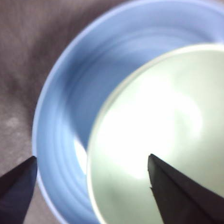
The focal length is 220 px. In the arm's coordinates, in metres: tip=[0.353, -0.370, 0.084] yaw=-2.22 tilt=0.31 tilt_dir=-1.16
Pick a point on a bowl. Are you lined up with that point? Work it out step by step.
Bowl: at (177, 137)
Going straight down, the gripper lands at: (93, 157)
Offset right in the image ≈ 0.082 m
Offset up in the image ≈ -0.003 m
Image right, in the arm's axes = (cos(yaw), sin(yaw)) = (cos(-2.22), sin(-2.22)) = (-0.605, -0.797)
Image up, in the arm's axes = (-sin(yaw), cos(yaw)) = (0.797, -0.605)
Move = offset right * image right + offset up * image up = 0.082 * (-0.605, -0.797) + (-0.003) * (0.797, -0.605) = (-0.052, -0.064) m
New position = tip + move = (0.353, -0.370) + (-0.052, -0.064) = (0.301, -0.434) m
Distance to move = sqrt((-0.052)^2 + (-0.064)^2) = 0.082 m
Lined up (within 0.02 m)? 0.082 >= 0.02, so no
